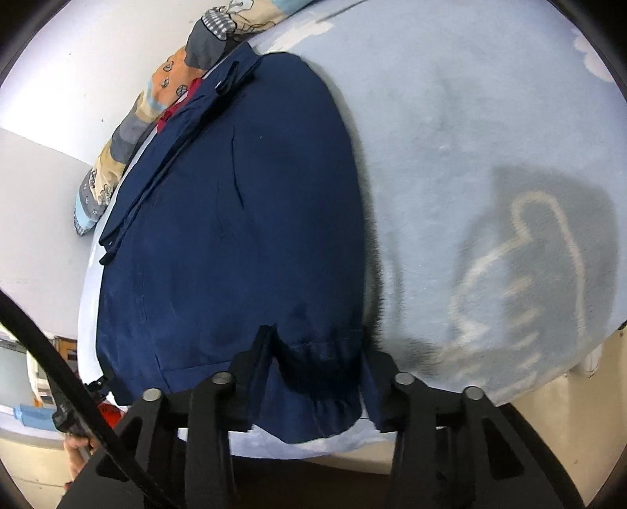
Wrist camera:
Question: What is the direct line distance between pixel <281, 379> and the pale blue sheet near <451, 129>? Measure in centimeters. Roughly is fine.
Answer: About 15 centimeters

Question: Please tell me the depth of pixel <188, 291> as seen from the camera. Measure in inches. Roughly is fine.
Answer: About 7 inches

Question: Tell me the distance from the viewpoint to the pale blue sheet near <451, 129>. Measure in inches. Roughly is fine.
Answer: About 4 inches

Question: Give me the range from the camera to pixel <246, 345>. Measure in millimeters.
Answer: About 129 millimeters

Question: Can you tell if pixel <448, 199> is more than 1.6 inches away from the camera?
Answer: Yes

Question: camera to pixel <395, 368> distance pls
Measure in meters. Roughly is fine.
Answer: About 0.08 meters

